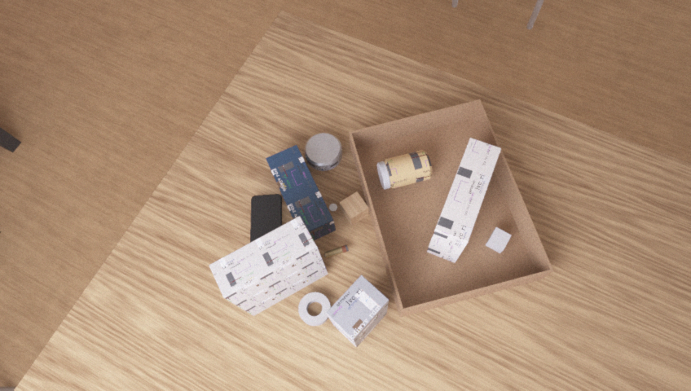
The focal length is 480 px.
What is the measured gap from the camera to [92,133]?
7.298 ft

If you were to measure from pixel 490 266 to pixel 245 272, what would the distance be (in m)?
0.504

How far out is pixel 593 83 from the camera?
2174 mm

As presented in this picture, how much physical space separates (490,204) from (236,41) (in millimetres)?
1777

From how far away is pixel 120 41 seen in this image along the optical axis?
2423 mm

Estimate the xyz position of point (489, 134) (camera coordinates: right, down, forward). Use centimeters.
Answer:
(31.4, -13.3, 104.1)

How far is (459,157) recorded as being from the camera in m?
1.085

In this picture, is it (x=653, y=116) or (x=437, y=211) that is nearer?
(x=437, y=211)

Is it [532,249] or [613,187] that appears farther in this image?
[613,187]

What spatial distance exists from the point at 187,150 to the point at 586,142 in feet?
3.035

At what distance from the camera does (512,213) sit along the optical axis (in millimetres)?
1026

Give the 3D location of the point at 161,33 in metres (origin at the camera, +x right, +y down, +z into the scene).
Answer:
(-0.936, -0.824, 2.428)

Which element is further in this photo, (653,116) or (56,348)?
(653,116)

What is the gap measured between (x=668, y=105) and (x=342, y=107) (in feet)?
5.690

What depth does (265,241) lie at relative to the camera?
81.7cm

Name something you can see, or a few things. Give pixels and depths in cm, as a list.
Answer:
- jar (405, 169): 101.2 cm
- block (498, 239): 97.3 cm

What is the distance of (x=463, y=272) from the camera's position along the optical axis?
0.986 meters

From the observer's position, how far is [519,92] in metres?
2.179
